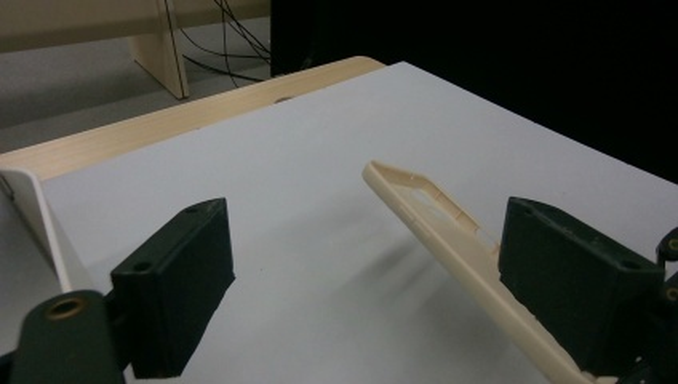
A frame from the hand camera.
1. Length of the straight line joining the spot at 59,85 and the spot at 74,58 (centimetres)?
31.2cm
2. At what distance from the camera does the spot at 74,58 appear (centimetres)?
186.0cm
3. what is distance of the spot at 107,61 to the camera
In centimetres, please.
187.0cm
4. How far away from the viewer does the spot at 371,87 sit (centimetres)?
53.0cm
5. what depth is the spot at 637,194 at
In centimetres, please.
40.3cm
